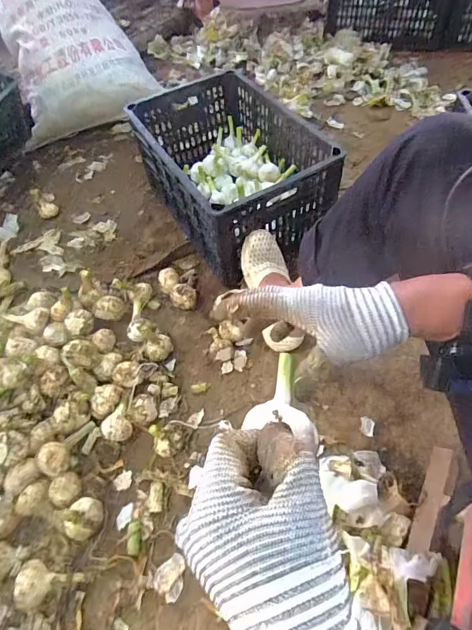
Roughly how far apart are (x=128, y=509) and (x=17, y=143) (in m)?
0.99

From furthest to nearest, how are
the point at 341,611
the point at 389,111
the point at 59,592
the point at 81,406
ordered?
1. the point at 389,111
2. the point at 81,406
3. the point at 59,592
4. the point at 341,611

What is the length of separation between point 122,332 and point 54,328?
12.4 centimetres

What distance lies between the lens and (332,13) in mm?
1260

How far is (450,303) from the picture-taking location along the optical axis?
0.30 m

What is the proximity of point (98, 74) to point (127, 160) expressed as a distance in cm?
23.4

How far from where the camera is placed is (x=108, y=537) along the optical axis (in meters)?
0.61

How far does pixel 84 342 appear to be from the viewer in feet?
2.40

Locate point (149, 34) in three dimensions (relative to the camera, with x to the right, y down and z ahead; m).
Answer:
(-0.342, -1.108, 1.408)

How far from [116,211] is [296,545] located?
906 millimetres

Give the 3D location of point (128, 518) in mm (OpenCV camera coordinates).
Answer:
(-155, 291, 623)

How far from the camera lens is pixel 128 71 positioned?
40.36 inches

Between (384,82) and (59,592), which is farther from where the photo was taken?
(384,82)

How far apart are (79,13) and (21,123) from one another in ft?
1.10

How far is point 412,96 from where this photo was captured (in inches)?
43.13

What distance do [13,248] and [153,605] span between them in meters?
0.79

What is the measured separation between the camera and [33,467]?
654 mm

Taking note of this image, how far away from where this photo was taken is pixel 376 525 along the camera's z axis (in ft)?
1.82

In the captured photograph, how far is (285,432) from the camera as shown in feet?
0.77

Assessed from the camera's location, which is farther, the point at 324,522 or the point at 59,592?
the point at 59,592

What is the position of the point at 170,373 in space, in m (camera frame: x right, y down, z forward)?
(-0.119, 0.101, 0.747)

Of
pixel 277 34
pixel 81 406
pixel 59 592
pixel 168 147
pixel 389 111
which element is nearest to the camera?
pixel 59 592

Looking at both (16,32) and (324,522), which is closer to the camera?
(324,522)
